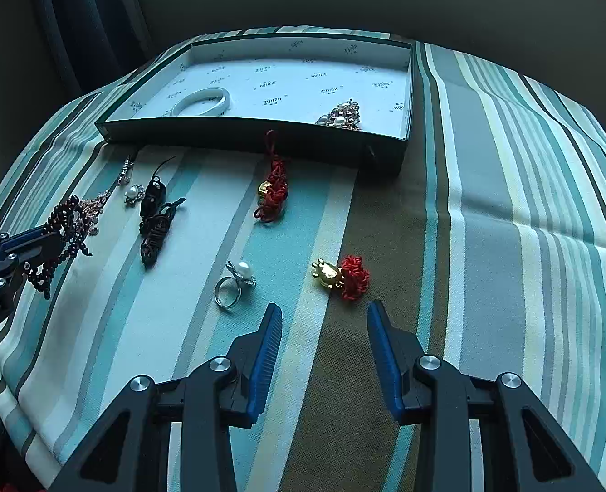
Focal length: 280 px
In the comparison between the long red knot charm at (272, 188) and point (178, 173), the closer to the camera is the long red knot charm at (272, 188).
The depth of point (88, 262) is eighteen centimetres.
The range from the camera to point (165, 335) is fifteen centimetres.
